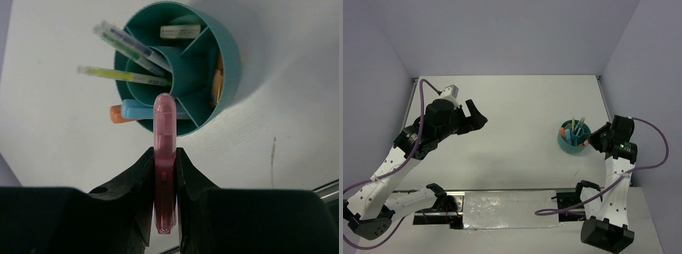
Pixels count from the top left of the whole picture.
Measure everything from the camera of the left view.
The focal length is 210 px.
viewer distance to the orange highlighter at (116,113): 10 in
larger camera distance the white eraser at (180,32) or the pink highlighter at (164,127): the white eraser
viewer distance to point (54,103): 21 in
depth reading for the light blue tube at (138,111): 9 in
point (140,241) depth estimate: 3 in
